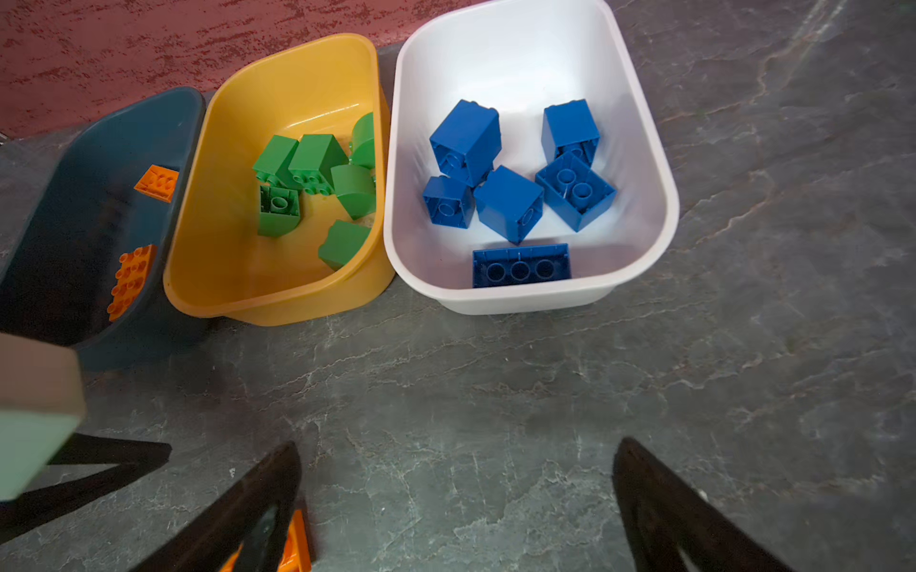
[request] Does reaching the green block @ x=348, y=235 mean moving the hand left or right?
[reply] left
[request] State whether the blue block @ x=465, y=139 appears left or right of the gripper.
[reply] right
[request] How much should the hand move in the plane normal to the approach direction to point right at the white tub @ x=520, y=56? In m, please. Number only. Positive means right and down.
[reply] [0.066, -0.124]
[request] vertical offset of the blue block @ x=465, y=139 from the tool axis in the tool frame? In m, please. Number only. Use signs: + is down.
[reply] -0.068
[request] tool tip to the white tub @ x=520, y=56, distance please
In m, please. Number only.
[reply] 0.320
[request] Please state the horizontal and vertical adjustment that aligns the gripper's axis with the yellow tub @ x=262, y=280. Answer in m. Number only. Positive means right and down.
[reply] [-0.163, 0.042]
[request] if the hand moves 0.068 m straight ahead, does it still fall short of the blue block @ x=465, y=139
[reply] Yes
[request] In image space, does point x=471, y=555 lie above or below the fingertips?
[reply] Below
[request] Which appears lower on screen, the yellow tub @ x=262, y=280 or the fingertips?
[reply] The fingertips
